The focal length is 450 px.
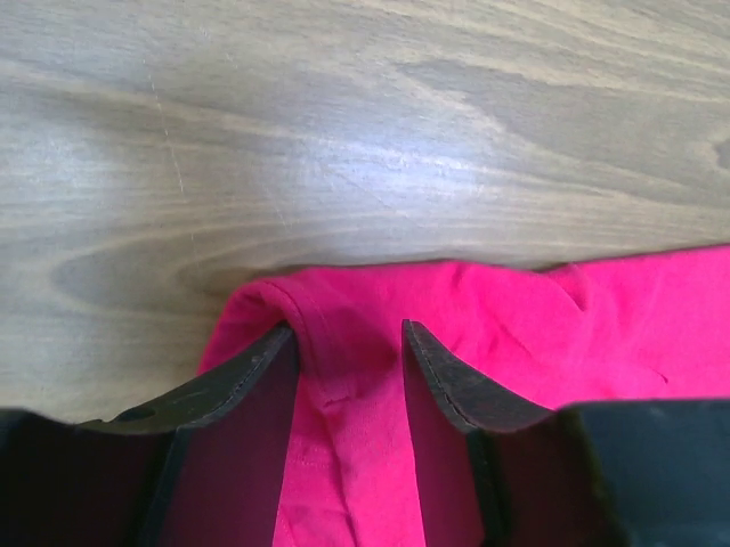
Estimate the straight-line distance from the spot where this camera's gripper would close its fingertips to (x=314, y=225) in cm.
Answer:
3.8

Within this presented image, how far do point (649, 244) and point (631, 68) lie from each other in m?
0.087

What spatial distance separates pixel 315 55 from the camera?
0.141 m

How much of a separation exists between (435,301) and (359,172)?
0.056 meters

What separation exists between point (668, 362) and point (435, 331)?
6.23 inches

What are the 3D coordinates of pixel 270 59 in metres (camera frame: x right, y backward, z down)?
(-0.030, -0.137, -0.068)

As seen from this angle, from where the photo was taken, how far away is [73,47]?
11.7 cm

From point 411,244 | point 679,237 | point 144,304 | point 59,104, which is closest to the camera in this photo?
point 59,104

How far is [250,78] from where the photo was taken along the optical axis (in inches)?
5.34

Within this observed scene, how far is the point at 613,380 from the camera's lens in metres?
0.227

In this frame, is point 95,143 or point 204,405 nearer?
point 204,405

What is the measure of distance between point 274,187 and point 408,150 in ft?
0.168

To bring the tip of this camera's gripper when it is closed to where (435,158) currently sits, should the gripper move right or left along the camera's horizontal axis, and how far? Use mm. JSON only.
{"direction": "right", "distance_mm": 31}

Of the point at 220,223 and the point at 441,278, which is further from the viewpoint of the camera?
the point at 441,278

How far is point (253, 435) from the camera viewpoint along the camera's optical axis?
90mm

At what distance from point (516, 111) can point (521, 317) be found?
0.084m

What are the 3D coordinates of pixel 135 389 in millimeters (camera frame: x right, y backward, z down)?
(-76, -145, 36)

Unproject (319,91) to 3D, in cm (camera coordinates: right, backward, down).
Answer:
(-1.6, -14.5, -6.1)

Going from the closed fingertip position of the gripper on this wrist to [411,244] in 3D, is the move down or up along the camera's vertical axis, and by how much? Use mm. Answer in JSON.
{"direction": "up", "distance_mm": 30}

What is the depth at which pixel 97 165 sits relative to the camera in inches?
4.95

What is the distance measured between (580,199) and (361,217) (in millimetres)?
108

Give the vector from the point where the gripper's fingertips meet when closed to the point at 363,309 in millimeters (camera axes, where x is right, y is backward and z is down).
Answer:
(4, -9, -6)

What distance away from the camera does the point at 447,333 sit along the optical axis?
176mm

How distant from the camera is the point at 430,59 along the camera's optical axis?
6.19 inches

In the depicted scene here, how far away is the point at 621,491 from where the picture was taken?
0.030 meters

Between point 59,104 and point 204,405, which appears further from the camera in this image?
point 59,104

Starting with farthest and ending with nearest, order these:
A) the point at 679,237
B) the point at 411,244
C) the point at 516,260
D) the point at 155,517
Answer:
1. the point at 679,237
2. the point at 516,260
3. the point at 411,244
4. the point at 155,517
